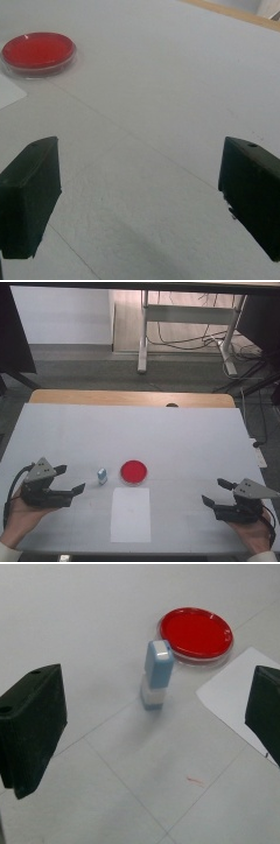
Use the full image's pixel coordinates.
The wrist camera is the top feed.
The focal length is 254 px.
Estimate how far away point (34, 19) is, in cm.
35.8
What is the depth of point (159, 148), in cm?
19.5
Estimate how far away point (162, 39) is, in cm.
32.5
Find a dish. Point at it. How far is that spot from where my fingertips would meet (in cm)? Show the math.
Where the fingertips would meet: at (137, 159), depth ≈ 11.2 cm
Dish: at (39, 53), depth ≈ 26.6 cm
Forward = object depth − fingertip depth = 26.6 − 11.2 = 15.4 cm
Right of the fingertips ≈ -9.1 cm
Down from the fingertips ≈ -10.0 cm
Distance = √(forward² + right² + down²) = √(15.4² + (-9.1)² + (-10.0)²) = 20.5 cm
